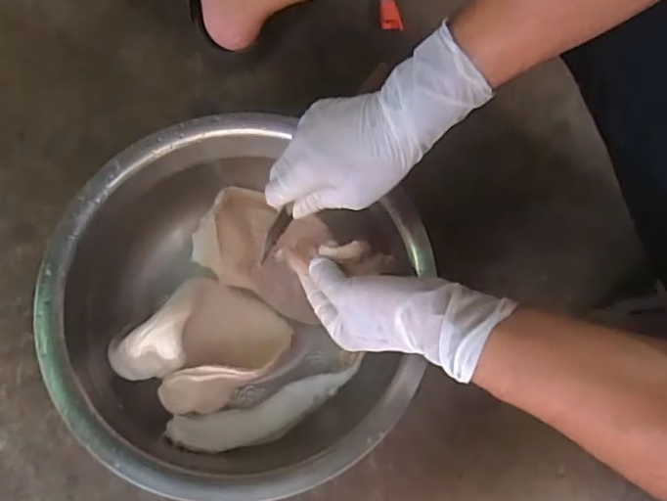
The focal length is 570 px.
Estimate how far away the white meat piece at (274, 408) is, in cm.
51.0
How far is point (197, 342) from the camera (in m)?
0.49
